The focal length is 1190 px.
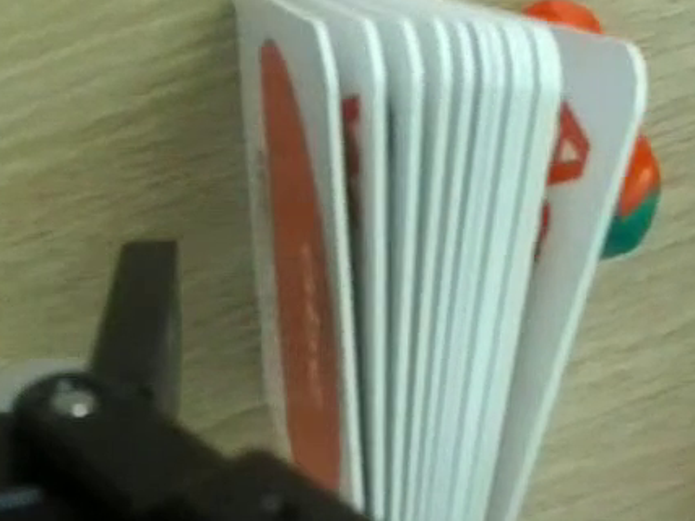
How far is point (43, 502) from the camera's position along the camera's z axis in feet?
0.369

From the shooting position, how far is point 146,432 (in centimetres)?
11.2

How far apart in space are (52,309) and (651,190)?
122mm

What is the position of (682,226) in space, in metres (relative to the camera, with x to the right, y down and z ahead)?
(0.073, -0.008, 0.266)

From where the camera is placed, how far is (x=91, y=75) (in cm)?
23.3

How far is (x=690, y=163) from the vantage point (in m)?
0.262

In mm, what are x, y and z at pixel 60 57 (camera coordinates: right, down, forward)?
(-57, -40, 231)

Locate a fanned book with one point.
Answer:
(442, 203)

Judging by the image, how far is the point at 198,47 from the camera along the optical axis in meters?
0.235

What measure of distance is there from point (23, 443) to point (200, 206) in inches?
5.38

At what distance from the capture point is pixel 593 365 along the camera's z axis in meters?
0.272

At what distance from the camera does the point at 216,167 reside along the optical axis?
244mm

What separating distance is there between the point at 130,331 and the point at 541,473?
0.543ft

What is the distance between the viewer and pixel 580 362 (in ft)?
0.890
